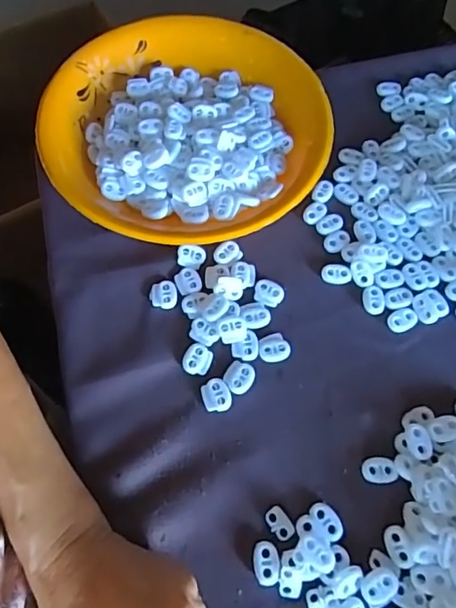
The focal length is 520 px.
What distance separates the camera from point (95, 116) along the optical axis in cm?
44.8

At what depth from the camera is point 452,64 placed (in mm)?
509

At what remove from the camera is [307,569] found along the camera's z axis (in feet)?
1.105

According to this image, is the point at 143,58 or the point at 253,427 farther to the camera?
the point at 143,58

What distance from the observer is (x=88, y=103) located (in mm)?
444

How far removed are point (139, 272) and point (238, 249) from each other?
0.081 metres

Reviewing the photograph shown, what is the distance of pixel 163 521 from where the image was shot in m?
0.343

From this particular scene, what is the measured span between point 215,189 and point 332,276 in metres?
0.115

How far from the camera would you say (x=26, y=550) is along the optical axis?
11.29 inches

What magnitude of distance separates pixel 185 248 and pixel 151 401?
0.119 meters

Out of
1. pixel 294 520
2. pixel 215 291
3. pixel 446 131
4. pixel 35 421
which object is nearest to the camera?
pixel 35 421

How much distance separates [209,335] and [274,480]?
0.342ft

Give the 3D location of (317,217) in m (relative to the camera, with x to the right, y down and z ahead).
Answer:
(0.073, -0.076, 0.433)

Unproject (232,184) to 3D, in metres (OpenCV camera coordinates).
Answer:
(0.002, -0.098, 0.404)

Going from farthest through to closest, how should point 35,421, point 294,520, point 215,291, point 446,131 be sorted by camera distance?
point 446,131 > point 215,291 > point 294,520 > point 35,421

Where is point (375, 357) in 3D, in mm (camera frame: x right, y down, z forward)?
(105, 35, 396)

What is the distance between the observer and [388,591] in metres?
0.337

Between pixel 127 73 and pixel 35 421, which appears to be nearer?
pixel 35 421

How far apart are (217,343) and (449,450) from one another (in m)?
0.165

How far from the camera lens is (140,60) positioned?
1.534 feet

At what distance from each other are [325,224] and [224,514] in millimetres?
230

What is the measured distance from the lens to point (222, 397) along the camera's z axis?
37.3 cm
